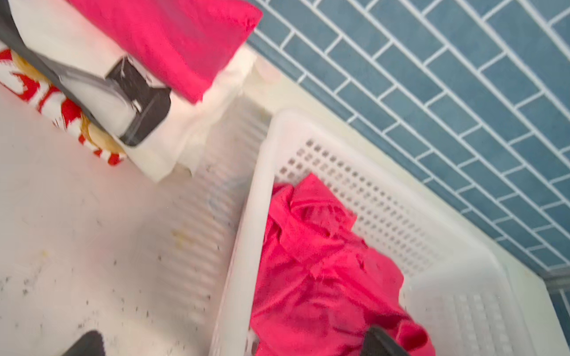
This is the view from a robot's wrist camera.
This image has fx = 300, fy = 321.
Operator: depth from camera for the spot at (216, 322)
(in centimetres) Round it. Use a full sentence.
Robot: As far as I can tell, the spot at (216, 322) is 27cm from the camera.
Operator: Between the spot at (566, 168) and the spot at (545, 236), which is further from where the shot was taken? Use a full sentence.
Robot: Of the spot at (545, 236) and the spot at (566, 168), the more remote from the camera is the spot at (545, 236).
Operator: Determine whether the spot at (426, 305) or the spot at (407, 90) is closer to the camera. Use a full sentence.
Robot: Looking at the spot at (426, 305) and the spot at (407, 90), the camera sits closer to the spot at (426, 305).
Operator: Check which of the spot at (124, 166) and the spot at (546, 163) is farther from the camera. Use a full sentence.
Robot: Checking the spot at (124, 166) against the spot at (546, 163), the farther from the camera turns out to be the spot at (546, 163).
